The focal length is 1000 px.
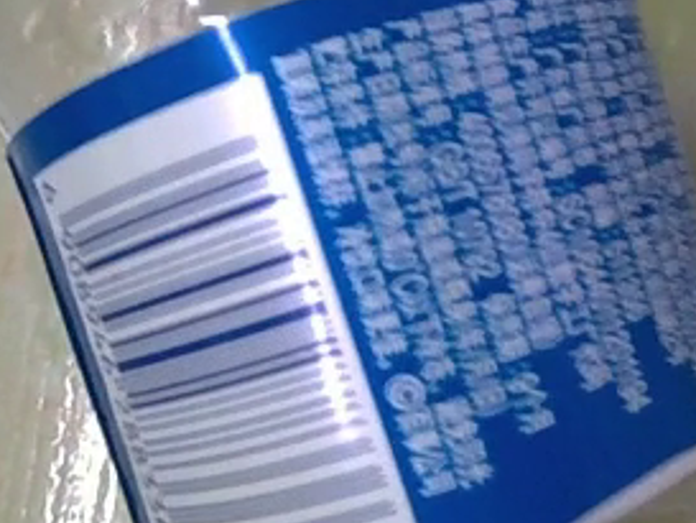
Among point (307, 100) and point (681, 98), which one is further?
point (681, 98)

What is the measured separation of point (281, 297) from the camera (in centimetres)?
6.9

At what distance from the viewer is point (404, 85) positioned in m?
0.07

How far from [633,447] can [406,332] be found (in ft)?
0.06

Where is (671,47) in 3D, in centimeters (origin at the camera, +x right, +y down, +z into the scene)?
(4.2, -2.8, 12.5)

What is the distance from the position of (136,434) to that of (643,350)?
3.8 centimetres

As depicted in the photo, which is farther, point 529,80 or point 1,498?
point 1,498

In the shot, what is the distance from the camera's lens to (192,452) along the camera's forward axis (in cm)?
7.4

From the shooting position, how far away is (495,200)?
6.9 centimetres

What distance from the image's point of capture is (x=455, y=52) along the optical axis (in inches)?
2.75

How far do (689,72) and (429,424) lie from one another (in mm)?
78

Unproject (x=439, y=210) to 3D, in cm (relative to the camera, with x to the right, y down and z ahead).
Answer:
(0.6, -0.4, 6.9)

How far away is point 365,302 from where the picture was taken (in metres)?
0.07

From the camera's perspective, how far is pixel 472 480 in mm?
67

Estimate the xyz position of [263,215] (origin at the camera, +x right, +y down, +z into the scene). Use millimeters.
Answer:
(-6, -3, 69)

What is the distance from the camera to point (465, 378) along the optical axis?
0.07m

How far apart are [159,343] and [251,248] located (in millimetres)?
11

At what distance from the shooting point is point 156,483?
0.08 meters

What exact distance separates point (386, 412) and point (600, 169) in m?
0.02
